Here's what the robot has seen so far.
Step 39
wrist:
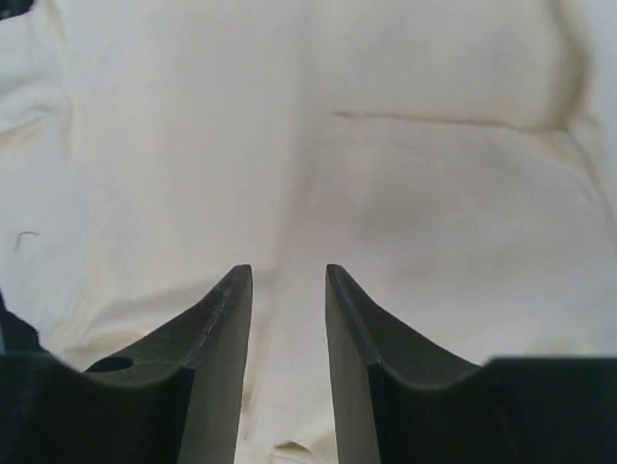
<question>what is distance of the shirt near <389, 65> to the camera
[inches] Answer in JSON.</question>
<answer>{"result_in": 7.8}</answer>
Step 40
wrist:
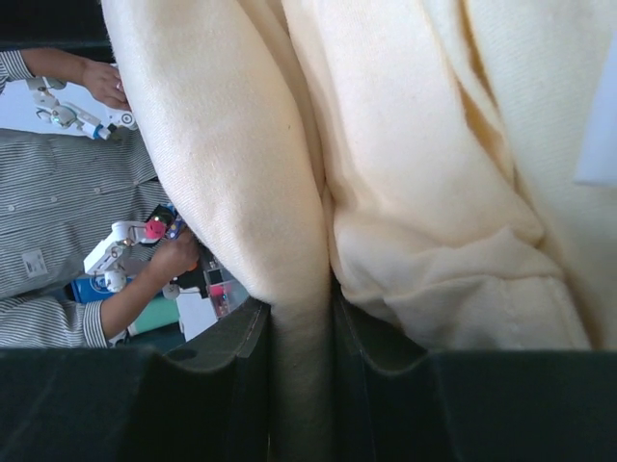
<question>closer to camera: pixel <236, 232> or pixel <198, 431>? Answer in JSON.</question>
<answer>{"result": "pixel <198, 431>"}</answer>
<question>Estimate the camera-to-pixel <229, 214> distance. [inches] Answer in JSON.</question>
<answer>{"result_in": 4.2}</answer>
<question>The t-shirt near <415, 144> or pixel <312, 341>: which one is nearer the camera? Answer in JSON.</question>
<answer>{"result": "t-shirt near <415, 144>"}</answer>
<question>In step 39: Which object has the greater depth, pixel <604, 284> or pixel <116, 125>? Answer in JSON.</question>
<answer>{"result": "pixel <116, 125>"}</answer>
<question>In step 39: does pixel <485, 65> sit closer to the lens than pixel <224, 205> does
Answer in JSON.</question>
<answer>{"result": true}</answer>
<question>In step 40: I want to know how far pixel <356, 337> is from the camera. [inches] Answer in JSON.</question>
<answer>{"result_in": 3.3}</answer>
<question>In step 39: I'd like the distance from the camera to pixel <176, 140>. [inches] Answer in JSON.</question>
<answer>{"result_in": 9.8}</answer>
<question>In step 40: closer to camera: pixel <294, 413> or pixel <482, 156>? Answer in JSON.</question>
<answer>{"result": "pixel <482, 156>"}</answer>
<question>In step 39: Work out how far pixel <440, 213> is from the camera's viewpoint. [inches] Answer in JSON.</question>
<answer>{"result_in": 8.2}</answer>
